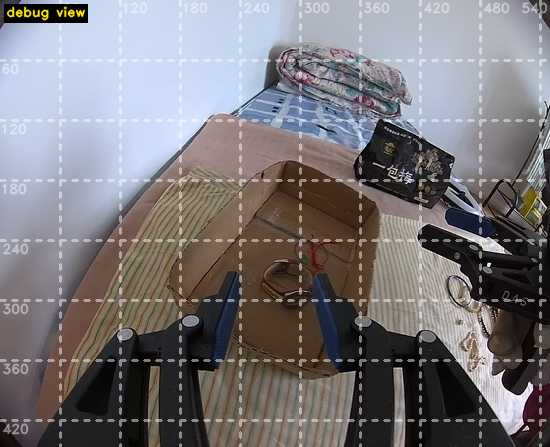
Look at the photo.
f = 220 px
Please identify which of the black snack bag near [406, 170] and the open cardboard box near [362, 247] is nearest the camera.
open cardboard box
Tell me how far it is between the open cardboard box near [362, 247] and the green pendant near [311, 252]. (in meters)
0.073
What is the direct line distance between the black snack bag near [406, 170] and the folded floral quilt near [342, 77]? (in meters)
0.798
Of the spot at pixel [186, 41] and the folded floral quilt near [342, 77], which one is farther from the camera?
folded floral quilt near [342, 77]
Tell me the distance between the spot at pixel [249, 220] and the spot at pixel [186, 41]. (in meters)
0.355
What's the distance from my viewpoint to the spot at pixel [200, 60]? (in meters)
0.368
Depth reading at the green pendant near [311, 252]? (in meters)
0.299
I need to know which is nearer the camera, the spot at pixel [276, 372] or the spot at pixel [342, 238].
spot at pixel [276, 372]
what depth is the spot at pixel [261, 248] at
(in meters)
0.289
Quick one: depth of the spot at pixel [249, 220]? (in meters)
0.313
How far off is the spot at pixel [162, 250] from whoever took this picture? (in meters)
0.257
